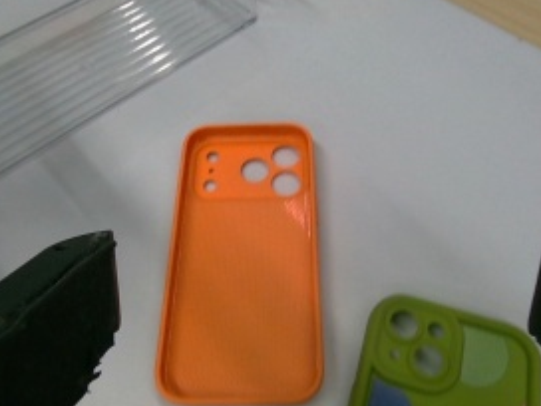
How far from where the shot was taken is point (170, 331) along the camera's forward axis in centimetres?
21.0

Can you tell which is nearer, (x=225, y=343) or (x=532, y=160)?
(x=225, y=343)

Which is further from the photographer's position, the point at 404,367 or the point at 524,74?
the point at 524,74

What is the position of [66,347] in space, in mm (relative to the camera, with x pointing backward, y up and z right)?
(-69, -23, -33)

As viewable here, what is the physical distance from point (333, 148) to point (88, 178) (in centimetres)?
14.9

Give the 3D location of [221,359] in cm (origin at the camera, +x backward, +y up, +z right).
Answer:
(-20.2, -7.3, -2.3)

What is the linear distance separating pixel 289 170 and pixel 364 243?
62mm

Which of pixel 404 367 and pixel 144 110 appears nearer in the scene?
pixel 404 367

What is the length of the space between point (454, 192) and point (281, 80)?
0.136 m

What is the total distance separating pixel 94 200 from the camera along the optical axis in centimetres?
25.5

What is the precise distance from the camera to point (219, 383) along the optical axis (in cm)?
19.6

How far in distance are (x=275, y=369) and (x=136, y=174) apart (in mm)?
142

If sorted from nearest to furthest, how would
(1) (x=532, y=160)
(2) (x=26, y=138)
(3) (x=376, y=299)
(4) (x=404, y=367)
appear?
(4) (x=404, y=367)
(3) (x=376, y=299)
(1) (x=532, y=160)
(2) (x=26, y=138)

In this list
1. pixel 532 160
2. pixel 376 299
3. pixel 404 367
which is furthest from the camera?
pixel 532 160

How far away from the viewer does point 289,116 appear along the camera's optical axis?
0.280 metres

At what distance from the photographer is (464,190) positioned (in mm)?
243

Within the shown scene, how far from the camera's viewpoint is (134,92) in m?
0.300

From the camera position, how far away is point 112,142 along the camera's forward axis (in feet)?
0.911

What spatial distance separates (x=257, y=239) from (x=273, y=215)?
0.66 inches

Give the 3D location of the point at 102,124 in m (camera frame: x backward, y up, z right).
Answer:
(-0.286, 0.051, -0.110)

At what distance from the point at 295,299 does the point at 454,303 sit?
7.8 centimetres

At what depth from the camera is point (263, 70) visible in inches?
11.98

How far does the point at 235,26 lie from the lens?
13.01 inches
